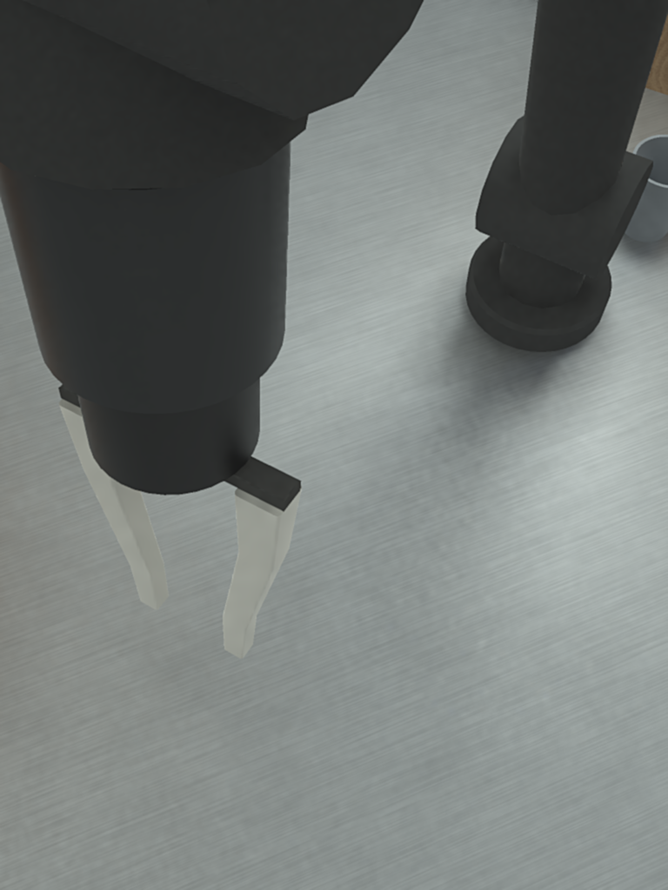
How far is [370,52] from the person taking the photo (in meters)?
0.167

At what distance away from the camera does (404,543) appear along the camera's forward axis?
2.426 ft

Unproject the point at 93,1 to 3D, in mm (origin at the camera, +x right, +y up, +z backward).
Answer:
(-36, 67, -131)

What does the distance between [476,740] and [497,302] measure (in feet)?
1.297

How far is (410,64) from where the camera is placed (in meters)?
1.024

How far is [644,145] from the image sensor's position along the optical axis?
839 mm

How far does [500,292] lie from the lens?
2.687 ft

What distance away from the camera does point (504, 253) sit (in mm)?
801

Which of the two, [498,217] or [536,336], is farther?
[536,336]

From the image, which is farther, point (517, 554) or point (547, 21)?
point (517, 554)

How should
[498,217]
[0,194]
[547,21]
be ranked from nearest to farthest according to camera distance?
[0,194]
[547,21]
[498,217]

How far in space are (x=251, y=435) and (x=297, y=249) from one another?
65.7cm

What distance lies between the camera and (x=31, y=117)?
0.532 ft

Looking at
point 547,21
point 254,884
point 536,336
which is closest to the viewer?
point 547,21

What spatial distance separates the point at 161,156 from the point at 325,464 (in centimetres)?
61.5

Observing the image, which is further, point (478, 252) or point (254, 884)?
point (478, 252)

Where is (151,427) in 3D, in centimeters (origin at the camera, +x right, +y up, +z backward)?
(-5.1, 0.5, -24.2)

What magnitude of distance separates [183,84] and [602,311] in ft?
2.338

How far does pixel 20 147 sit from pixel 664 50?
3.162 ft

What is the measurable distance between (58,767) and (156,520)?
0.212 metres

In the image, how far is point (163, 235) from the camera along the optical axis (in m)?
0.186

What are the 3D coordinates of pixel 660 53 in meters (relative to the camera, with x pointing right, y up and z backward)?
(0.361, 0.433, -0.952)

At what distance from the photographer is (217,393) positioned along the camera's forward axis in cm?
22.8
